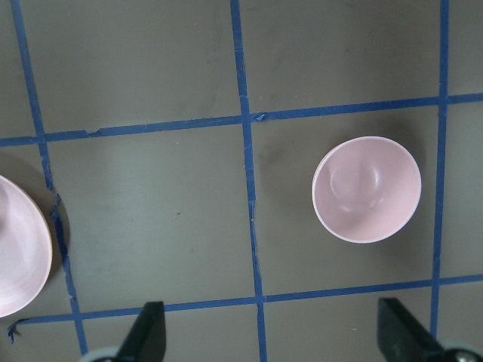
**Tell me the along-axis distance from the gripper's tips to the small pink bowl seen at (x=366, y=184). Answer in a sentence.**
Along where the gripper points, the separation between its tips and the small pink bowl seen at (x=366, y=184) is 26.8cm.

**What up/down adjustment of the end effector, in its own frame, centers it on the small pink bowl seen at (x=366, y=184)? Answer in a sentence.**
To bring the jaws onto the small pink bowl seen at (x=366, y=184) vertically in the wrist view, the gripper should travel 2.8cm up.

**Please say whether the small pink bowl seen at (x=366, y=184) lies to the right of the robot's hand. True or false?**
true

